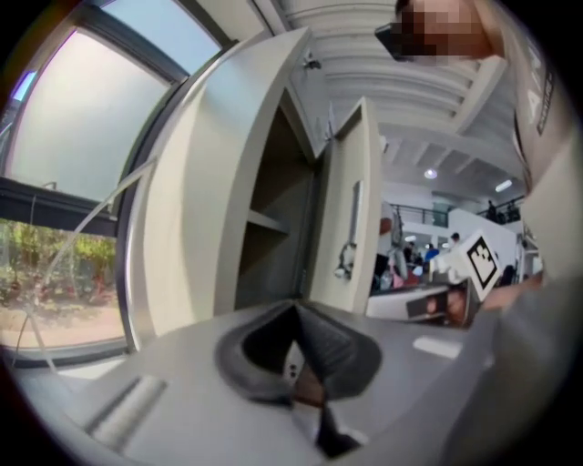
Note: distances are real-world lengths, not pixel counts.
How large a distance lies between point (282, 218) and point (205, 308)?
0.329 metres

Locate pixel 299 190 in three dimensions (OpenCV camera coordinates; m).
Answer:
(0.018, -0.131, 0.407)

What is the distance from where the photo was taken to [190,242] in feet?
0.438

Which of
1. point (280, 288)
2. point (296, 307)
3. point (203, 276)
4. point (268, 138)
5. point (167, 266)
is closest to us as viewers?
point (296, 307)

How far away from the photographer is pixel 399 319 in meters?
0.107

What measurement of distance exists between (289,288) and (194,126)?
0.452 meters

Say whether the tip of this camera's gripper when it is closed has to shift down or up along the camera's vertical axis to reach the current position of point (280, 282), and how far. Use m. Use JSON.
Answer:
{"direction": "down", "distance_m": 0.093}

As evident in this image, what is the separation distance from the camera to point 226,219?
0.391 feet

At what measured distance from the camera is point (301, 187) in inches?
15.98

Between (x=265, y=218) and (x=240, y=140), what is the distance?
0.175 meters

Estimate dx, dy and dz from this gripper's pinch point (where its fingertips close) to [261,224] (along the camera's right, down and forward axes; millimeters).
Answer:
(-73, -72, 168)

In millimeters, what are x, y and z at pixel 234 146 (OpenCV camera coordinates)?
(-64, -96, 129)

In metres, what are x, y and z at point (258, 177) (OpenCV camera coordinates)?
(-0.127, -0.206, 0.468)

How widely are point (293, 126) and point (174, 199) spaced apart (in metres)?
0.270

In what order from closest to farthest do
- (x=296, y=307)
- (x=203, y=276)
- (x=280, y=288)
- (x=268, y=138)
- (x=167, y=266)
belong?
1. (x=296, y=307)
2. (x=203, y=276)
3. (x=167, y=266)
4. (x=268, y=138)
5. (x=280, y=288)

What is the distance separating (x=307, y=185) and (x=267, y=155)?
164 millimetres

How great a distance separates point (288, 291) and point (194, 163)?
0.369 m

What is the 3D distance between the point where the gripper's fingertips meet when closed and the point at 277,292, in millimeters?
312

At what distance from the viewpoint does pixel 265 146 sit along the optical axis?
353mm

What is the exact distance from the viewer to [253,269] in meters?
0.432

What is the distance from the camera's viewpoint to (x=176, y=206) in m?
0.159

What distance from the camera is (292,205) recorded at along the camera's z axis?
40.9 centimetres

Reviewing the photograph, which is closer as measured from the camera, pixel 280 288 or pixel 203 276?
pixel 203 276

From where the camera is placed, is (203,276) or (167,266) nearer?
(203,276)

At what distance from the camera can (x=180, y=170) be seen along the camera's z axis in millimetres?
173

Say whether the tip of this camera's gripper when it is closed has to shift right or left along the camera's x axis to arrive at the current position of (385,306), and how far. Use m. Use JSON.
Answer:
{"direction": "right", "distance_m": 0.090}
